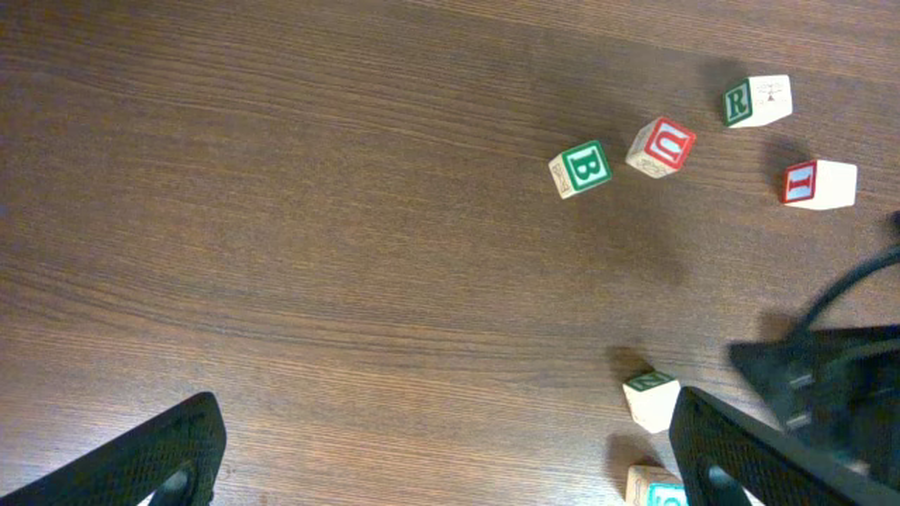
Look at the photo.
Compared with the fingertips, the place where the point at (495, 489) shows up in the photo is lower.
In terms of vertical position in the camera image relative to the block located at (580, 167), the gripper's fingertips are further down.
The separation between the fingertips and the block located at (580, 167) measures 26 centimeters.
